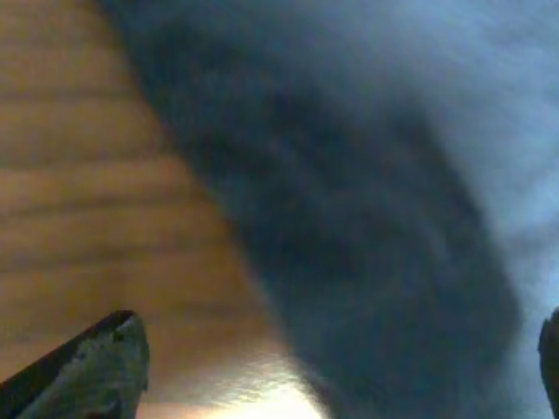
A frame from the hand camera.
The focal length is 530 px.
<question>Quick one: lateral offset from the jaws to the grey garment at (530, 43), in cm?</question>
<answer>It comes to 4.7 centimetres right.</answer>
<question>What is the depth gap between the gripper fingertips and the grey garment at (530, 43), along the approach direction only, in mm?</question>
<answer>59 millimetres or so.</answer>
